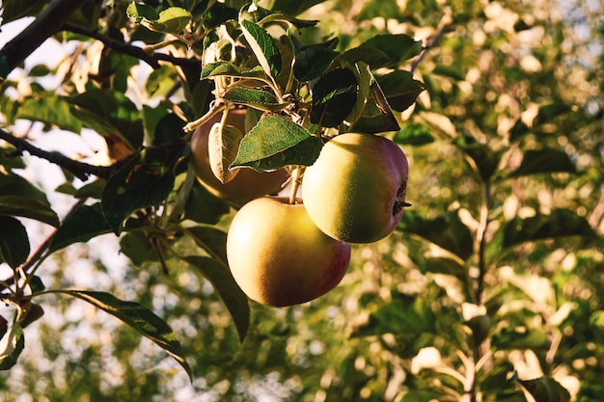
**Question:** How much distance separates the camera from the spot at pixel (247,189)? Measure in centimetres. Write numbers in words.
**Answer:** Sixty-nine centimetres.

**Question:** What is the depth value of the green leaf @ (136,321)? Measure in centimetres. Write numbers in words.
**Answer:** Seventy-three centimetres.

**Question:** Please compare the spot at pixel (121,147) and the spot at pixel (325,212) and say which is nearer to the camera.
**Answer:** The spot at pixel (325,212).

**Question:** So how far away from us is the fruit cluster in this picture? Measure in centimetres. Write numbers in words.
**Answer:** Sixty-two centimetres.

**Question:** Tell me how far into the scene the apple @ (283,254) sits, measured from the camera. Measure in centimetres. Write numbers in words.
**Answer:** Sixty-one centimetres.

**Question:** Compute the depth of the spot at pixel (316,148) in camera coordinates. Measure in centimetres. Write numbers in words.
**Answer:** Fifty-nine centimetres.

**Question:** Any idea how far the green leaf @ (136,321) is from the fruit cluster @ (309,222)? Measure in centimetres. Write numbers in words.
**Answer:** Seventeen centimetres.

